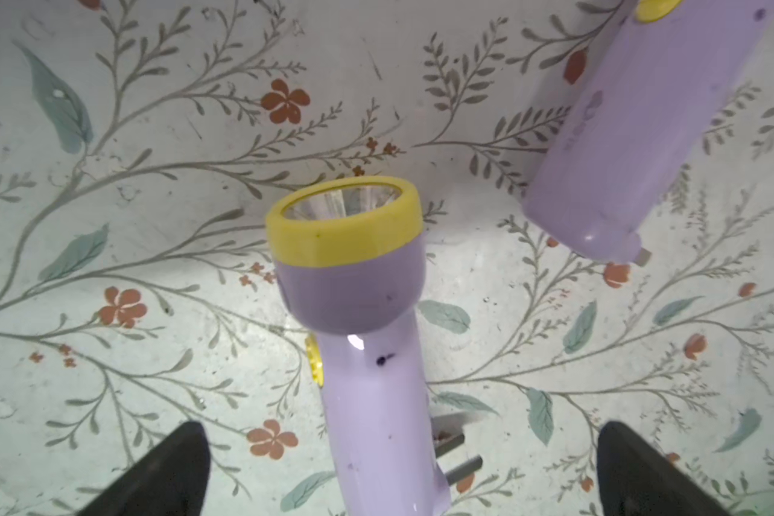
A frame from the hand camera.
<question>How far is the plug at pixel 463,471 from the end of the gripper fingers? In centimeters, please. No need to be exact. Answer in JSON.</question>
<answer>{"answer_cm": 10}</answer>
